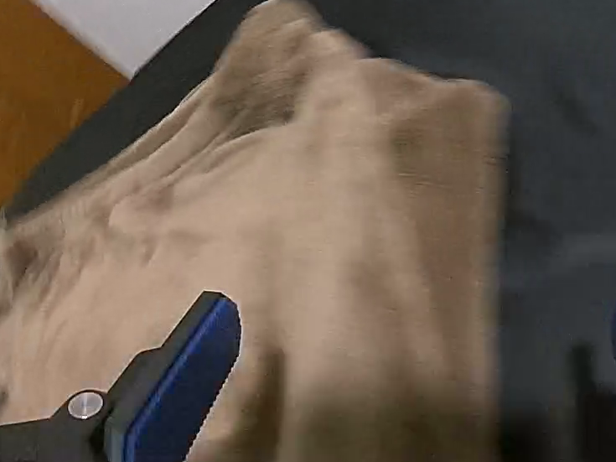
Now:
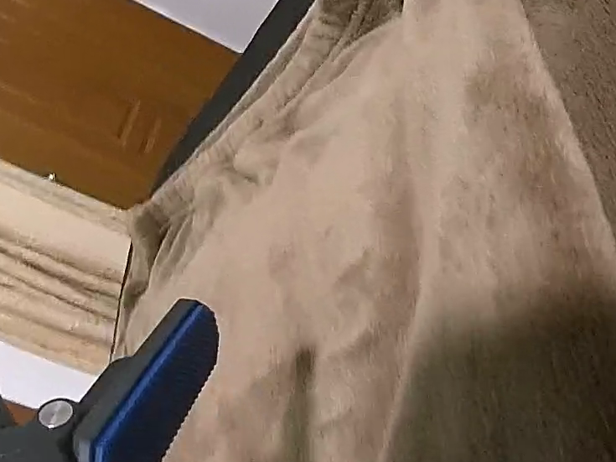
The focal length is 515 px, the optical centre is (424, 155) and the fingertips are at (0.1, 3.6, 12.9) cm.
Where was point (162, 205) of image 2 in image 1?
[32, 239]
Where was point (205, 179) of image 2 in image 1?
[79, 228]
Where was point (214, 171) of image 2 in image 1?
[88, 223]
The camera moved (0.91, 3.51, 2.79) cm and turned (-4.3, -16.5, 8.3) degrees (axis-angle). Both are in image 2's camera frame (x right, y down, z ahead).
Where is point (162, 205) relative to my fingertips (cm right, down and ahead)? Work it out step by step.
Same point in image 1: (32, 239)
Lens distortion: too large to triangulate
Depth by eye ≈ 32.3 cm
Right of the camera ≈ -18.2 cm
Down from the camera ≈ 3.5 cm
Offset = (right, down, depth) - fingertips = (-18.2, 3.5, 32.3) - (0.1, 3.6, 12.9) = (-18.3, -0.1, 19.4) cm
Between the fingers? no
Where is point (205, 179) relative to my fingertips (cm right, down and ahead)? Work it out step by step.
Same point in image 1: (79, 228)
Lens distortion: too large to triangulate
Depth by eye ≈ 28.4 cm
Right of the camera ≈ -12.9 cm
Down from the camera ≈ 1.4 cm
Offset = (right, down, depth) - fingertips = (-12.9, 1.4, 28.4) - (0.1, 3.6, 12.9) = (-13.0, -2.2, 15.5) cm
Between the fingers? no
